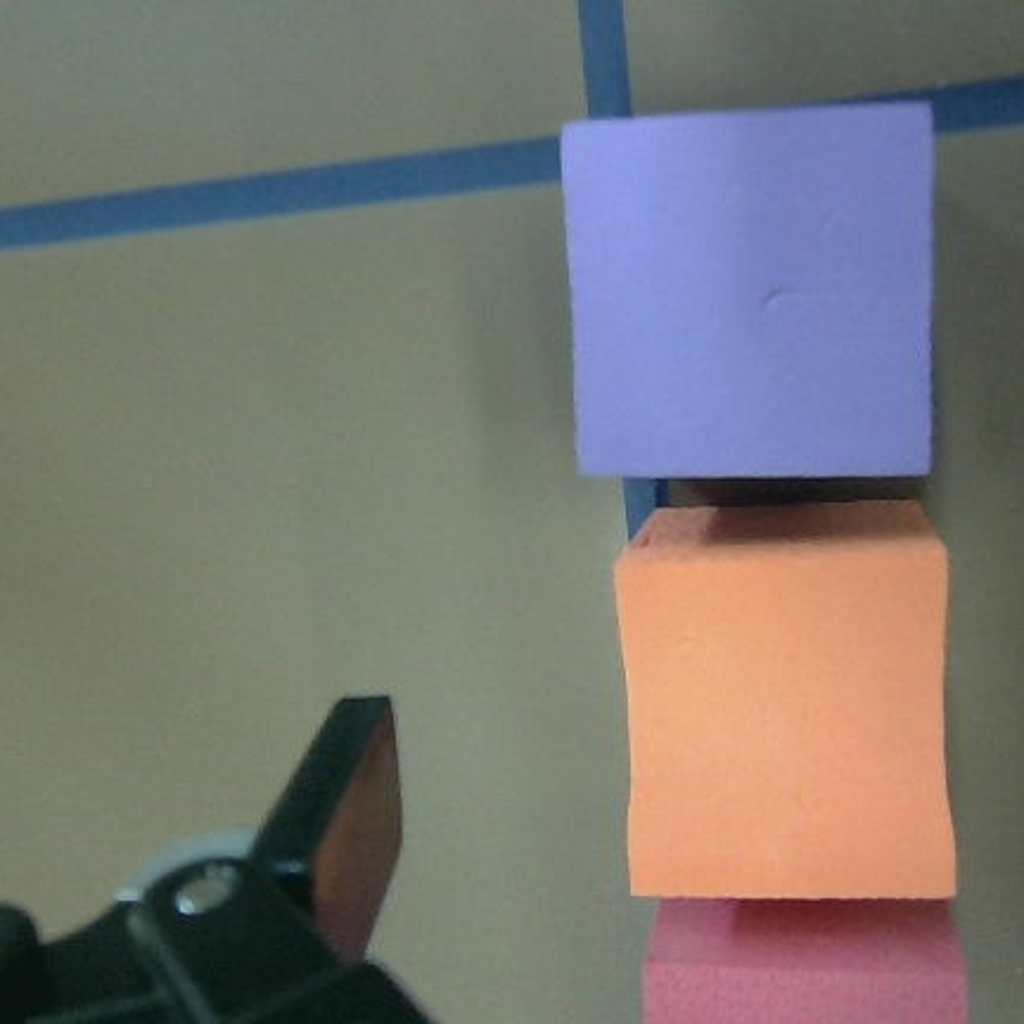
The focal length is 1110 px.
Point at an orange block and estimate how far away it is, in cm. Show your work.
Location: (781, 626)
Edges: (629, 707), (942, 699)
Size in pixels = √((942 − 629)² + (707 − 699)²) = 313 px
True size ≈ 5.4 cm
Distance from the camera = focal length × true size ÷ size in pixels = 1110 × 5.4 ÷ 313 = 19.2 cm
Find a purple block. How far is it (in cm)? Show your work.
Location: (750, 247)
Edges: (747, 112), (747, 475)
Size in pixels = 475 − 112 = 363 px
True size ≈ 5.8 cm
Distance from the camera = focal length × true size ÷ size in pixels = 1110 × 5.8 ÷ 363 = 17.7 cm
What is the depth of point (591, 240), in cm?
18.1
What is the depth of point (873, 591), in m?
0.187
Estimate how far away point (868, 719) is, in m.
0.189
